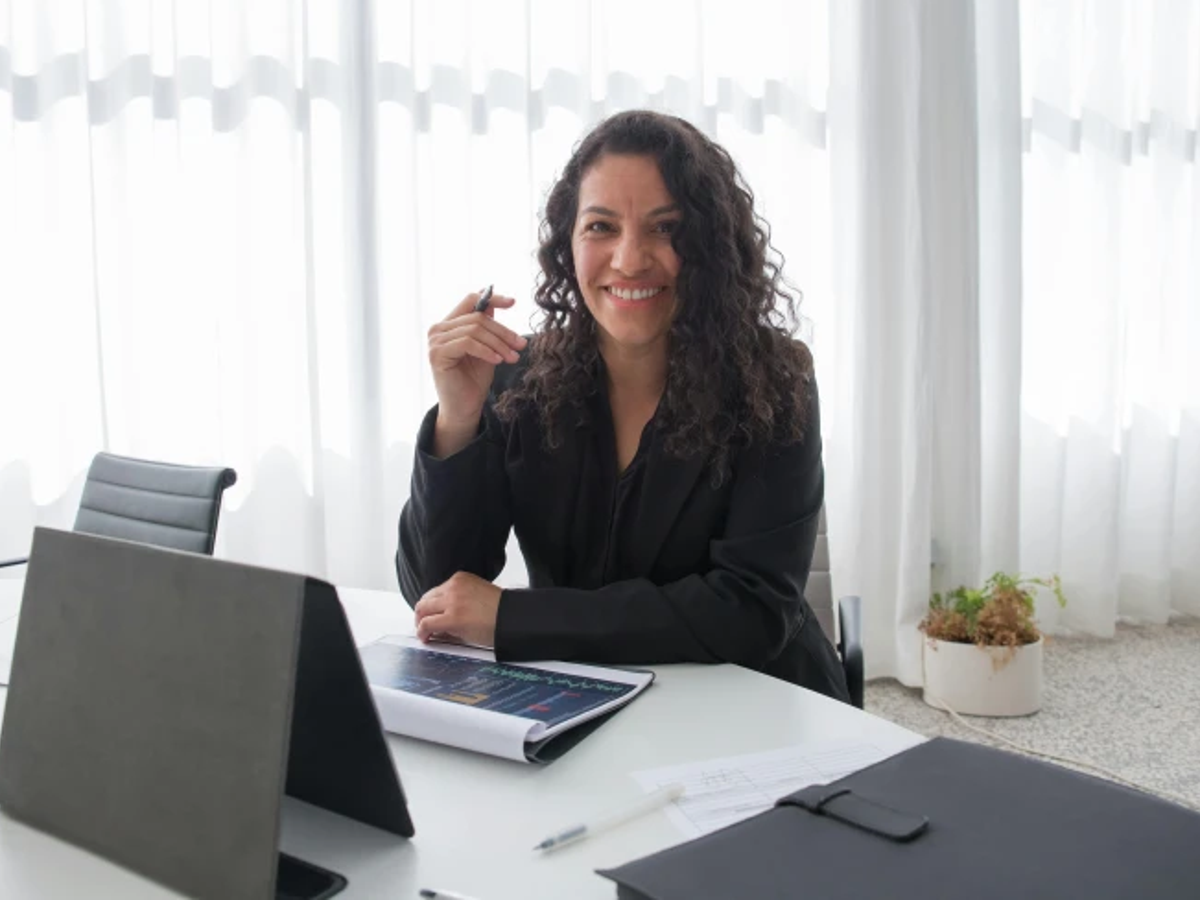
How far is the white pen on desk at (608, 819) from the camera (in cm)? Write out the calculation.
Endpoints: (535, 851), (683, 788)
Actual size ≈ 13.0 cm
Size in the image = √((683 − 535)² + (851 − 788)²) = 161 px
Focal length ≈ 1030 px
Depth = focal length × actual size ÷ size in the image = 1030 × 13.0 ÷ 161 = 83.2 cm
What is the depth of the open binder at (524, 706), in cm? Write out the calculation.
Endpoints: (359, 649), (646, 690)
Actual size ≈ 29.9 cm
Size in the image = √((646 − 359)² + (690 − 649)²) = 290 px
Depth = focal length × actual size ÷ size in the image = 1030 × 29.9 ÷ 290 = 106.2 cm
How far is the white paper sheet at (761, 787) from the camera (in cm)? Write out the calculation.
Endpoints: (640, 788), (892, 748)
Actual size ≈ 22.4 cm
Size in the image = √((892 − 640)² + (788 − 748)²) = 255 px
Depth = focal length × actual size ÷ size in the image = 1030 × 22.4 ÷ 255 = 90.5 cm
